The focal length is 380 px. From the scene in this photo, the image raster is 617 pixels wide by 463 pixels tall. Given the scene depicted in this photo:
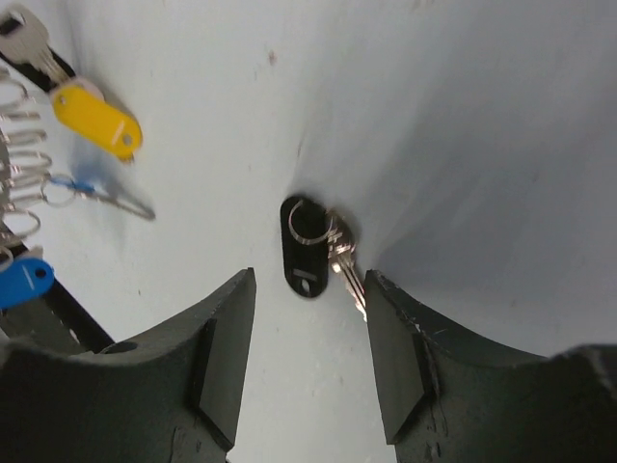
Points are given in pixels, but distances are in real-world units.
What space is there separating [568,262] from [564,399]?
9.5 cm

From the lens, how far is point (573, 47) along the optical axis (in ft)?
0.325

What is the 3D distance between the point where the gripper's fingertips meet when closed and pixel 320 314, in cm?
3.2

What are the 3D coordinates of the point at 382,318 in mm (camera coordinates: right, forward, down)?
(20, 111, 25)

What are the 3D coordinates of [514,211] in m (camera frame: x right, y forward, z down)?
(0.064, 0.118, -0.007)

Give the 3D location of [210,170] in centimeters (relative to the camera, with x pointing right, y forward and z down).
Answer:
(-5.0, 18.3, -3.1)

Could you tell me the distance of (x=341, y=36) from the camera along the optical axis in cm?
13.0

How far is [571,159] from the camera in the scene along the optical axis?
0.349 ft

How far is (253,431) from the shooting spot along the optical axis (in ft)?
0.761

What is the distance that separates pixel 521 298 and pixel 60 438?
0.129 m

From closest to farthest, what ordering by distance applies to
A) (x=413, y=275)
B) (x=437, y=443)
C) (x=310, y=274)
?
1. (x=437, y=443)
2. (x=413, y=275)
3. (x=310, y=274)

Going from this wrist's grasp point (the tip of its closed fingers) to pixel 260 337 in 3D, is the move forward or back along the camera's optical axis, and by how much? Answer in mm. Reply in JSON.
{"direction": "forward", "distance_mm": 51}

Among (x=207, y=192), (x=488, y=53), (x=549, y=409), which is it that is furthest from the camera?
(x=207, y=192)

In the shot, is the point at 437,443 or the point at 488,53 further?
the point at 488,53

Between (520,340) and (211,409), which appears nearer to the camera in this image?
(211,409)

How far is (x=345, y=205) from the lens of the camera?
15.0cm

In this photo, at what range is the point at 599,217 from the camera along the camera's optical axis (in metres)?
0.107

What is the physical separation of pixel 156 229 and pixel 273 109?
0.111 metres

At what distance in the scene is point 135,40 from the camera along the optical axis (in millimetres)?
183

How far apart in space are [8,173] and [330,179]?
0.552 ft

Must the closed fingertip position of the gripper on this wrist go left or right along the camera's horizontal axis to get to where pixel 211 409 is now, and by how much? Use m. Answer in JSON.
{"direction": "left", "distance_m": 0.022}

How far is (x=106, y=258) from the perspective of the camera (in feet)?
0.862

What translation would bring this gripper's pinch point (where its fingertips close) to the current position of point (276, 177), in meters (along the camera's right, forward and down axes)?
(-0.015, 0.014, -0.041)

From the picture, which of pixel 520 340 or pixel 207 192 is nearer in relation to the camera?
pixel 520 340

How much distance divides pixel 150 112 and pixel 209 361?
0.508 ft

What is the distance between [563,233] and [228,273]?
0.149 metres

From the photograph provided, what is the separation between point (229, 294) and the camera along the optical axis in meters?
0.111
